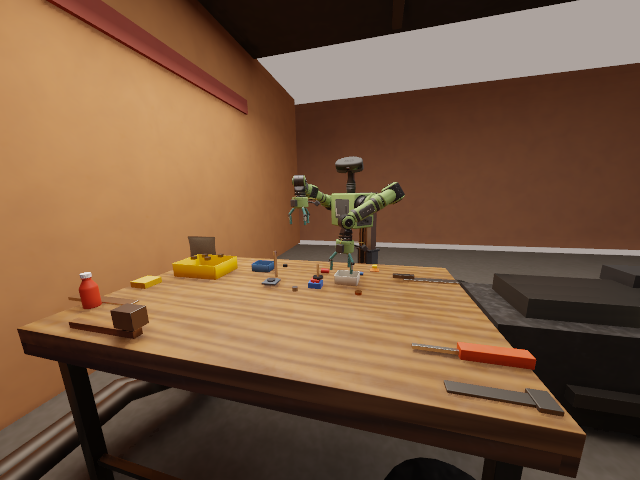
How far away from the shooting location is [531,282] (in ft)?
4.962

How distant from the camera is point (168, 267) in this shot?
2.361 m

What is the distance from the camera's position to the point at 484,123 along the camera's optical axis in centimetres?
500.7

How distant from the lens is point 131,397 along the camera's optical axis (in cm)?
120.0

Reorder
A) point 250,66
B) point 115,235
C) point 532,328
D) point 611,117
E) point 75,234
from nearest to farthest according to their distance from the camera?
point 532,328
point 75,234
point 115,235
point 250,66
point 611,117

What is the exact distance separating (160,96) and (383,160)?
4622 mm

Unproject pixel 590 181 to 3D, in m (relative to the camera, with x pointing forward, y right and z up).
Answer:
(4.759, 5.523, 1.194)

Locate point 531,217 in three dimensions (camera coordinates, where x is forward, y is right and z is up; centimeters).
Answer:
(512.9, 465.4, 49.5)

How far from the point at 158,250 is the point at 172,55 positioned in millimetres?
1911

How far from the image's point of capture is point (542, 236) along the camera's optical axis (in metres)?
5.148

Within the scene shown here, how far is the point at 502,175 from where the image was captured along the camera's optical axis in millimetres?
5110

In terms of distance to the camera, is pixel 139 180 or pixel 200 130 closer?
pixel 139 180

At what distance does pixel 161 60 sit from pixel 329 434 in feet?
10.678

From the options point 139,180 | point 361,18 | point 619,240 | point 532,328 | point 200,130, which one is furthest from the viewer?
point 619,240

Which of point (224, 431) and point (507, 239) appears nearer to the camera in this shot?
point (224, 431)

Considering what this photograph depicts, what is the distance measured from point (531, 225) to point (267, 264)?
6277mm

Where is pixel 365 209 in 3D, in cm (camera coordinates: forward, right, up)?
(103.9, 20.3, 13.6)

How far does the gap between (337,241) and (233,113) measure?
318.3 centimetres

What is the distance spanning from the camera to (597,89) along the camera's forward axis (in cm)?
446.5

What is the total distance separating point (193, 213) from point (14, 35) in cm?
161.2

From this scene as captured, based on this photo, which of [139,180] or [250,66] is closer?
[139,180]

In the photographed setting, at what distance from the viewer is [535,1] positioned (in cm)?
275.0

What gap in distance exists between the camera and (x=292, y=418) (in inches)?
53.65
